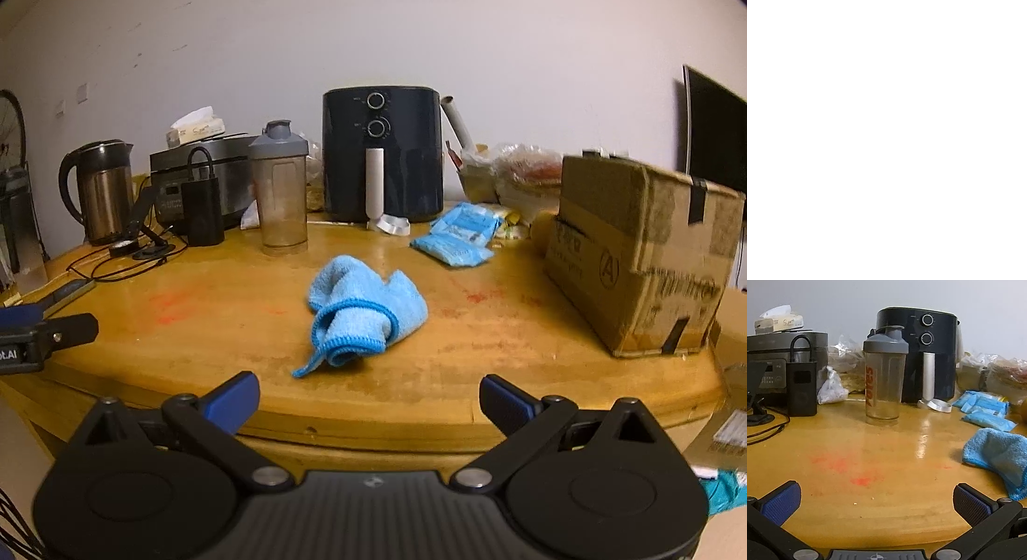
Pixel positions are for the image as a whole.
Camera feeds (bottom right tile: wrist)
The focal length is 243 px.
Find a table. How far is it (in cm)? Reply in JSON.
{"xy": [895, 518], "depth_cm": 23.8}
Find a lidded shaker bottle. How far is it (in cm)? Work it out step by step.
Location: (884, 377)
Opposite edges: (885, 326), (885, 421)
Apparent size = 421 - 326 = 95 px
True size ~ 19.8 cm
Distance from the camera = focal length * true size / apparent size = 243 * 19.8 / 95 = 50.6 cm
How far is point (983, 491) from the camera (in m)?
0.286
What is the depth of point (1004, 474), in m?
0.295
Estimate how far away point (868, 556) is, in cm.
6.1
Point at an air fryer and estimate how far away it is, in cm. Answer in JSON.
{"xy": [919, 351], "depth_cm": 66.6}
